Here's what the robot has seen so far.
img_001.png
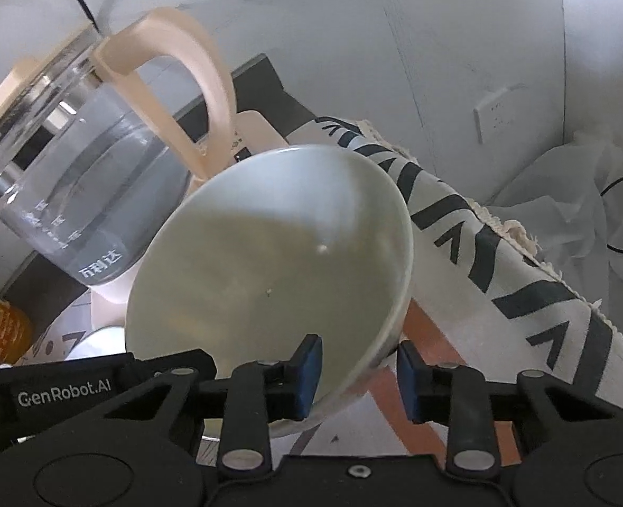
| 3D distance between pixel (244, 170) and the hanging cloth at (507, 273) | 15.5 cm |
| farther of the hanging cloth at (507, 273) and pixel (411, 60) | pixel (411, 60) |
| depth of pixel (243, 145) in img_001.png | 33.9 cm |
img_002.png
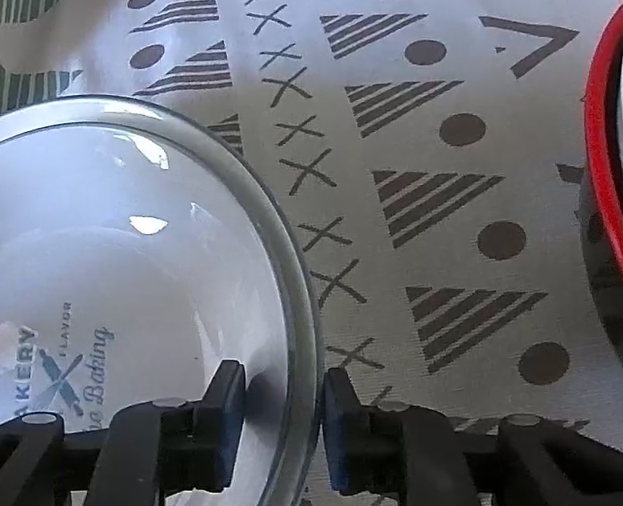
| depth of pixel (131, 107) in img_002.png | 17.9 cm |
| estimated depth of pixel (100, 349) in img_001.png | 28.5 cm |
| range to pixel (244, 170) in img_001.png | 21.0 cm |
